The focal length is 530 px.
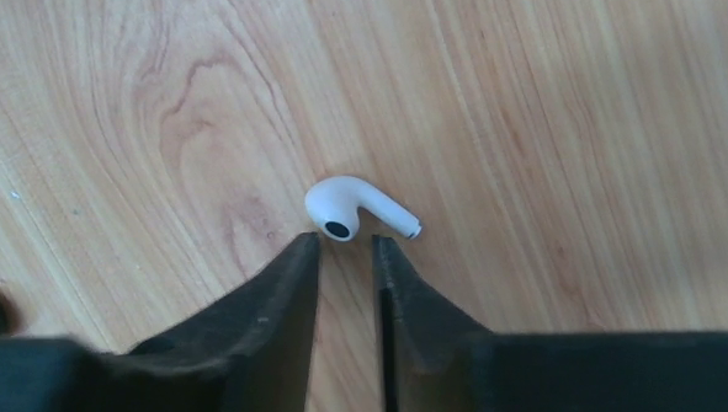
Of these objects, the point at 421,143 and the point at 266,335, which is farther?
the point at 421,143

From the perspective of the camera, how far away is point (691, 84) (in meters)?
0.130

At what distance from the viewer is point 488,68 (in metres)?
0.134

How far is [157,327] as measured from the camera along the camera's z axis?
169 millimetres

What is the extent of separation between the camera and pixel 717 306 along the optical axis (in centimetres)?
14.7

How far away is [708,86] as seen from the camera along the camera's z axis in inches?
5.11

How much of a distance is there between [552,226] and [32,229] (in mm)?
155

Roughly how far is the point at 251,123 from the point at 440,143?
5.2 cm

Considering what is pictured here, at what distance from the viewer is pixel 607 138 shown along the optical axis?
0.447ft

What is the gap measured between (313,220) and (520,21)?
2.99 inches

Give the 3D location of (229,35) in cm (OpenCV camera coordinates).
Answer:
(-3.6, -4.6, 13.9)

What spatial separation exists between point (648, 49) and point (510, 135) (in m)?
0.039

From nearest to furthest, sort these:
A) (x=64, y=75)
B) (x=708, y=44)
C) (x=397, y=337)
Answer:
1. (x=397, y=337)
2. (x=708, y=44)
3. (x=64, y=75)

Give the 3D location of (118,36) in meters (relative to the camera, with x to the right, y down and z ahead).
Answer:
(-0.067, -0.047, 0.142)

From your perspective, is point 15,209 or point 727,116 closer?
point 727,116

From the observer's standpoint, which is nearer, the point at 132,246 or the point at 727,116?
the point at 727,116

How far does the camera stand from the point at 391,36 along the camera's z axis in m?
0.135

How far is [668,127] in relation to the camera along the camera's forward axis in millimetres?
134

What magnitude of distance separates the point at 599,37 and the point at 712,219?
58mm

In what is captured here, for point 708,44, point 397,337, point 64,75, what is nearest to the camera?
point 397,337

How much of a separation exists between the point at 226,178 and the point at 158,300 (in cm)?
4.7

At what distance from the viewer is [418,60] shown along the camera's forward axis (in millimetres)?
136

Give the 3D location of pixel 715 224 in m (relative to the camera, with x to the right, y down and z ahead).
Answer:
(0.094, 0.005, 0.140)
